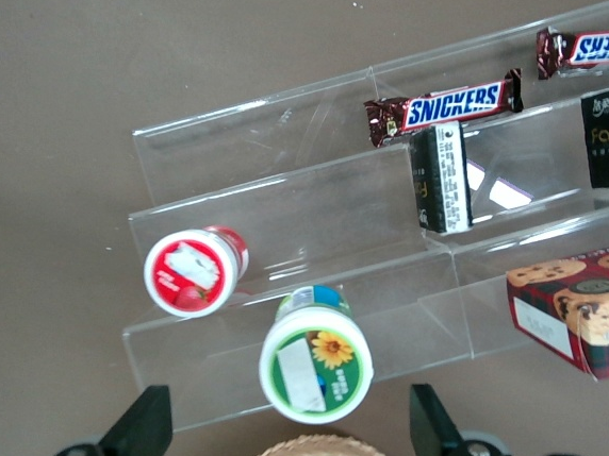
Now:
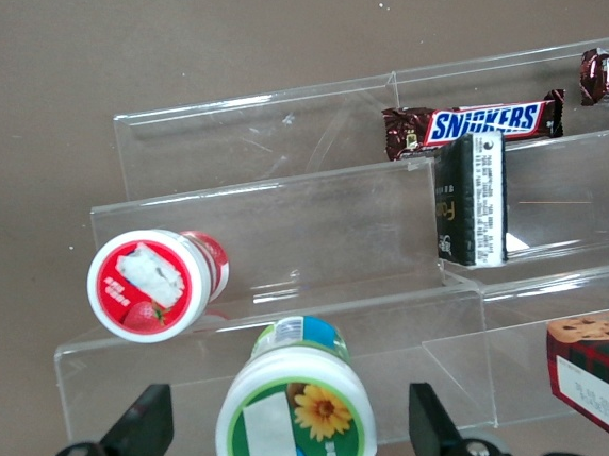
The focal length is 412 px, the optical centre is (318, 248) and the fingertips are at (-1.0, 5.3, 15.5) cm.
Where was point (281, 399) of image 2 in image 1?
[302, 343]
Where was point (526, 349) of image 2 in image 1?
[494, 295]
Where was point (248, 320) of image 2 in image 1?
[269, 293]
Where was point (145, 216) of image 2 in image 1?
[173, 217]
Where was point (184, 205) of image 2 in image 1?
[205, 205]
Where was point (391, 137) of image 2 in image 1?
[373, 126]
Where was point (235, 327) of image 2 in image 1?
[259, 300]
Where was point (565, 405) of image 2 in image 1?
[526, 335]
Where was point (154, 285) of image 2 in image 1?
[196, 273]
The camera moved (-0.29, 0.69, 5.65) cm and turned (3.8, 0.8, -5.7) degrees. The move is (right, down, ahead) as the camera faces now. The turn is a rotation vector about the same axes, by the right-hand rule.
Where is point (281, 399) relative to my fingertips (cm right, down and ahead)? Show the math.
Same point in image 1: (302, 343)
Lens distortion: small
Without the rotation = (302, 343) rotated by (-3.8, -0.8, 5.7) degrees = (285, 370)
Parallax in y = 370 - 399 = -29 px
Pixels from centre = 370 - 248 = 122 px
Depth = (focal length · move down - pixels from centre · move ahead) / parallax = (412 · 0.69 - 122 · 5.65) / (-29) = (284.28 - 689.3) / (-29) = -405.02 / (-29) = 14.0 cm
Right of the camera = (x - centre x) · depth / focal length = (281 - 318) · 14.0 / 412 = -1.3 cm
Down from the camera = (y - centre y) · depth / focal length = (399 - 248) · 14.0 / 412 = 5.1 cm
From the fingertips = (right, down, depth) - fingertips = (-1.3, 5.1, 14.0) - (-1.0, 5.3, 15.5) = (-0.3, -0.2, -1.5) cm
Between the fingers? yes
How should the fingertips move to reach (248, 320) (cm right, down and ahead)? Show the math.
Same point in image 1: (269, 293)
Lens distortion: small
Without the rotation = (269, 293) rotated by (-3.8, -0.8, 5.7) degrees = (257, 315)
Parallax in x = 257 - 248 = 9 px, too small to triangulate
Estimated depth ≈ 22.8 cm
Right of the camera = (x - centre x) · depth / focal length = (248 - 318) · 22.8 / 412 = -3.9 cm
Down from the camera = (y - centre y) · depth / focal length = (320 - 248) · 22.8 / 412 = 4.0 cm
From the fingertips = (right, down, depth) - fingertips = (-3.9, 4.0, 22.8) - (-1.0, 5.3, 15.5) = (-2.9, -1.3, 7.3) cm
Between the fingers? no
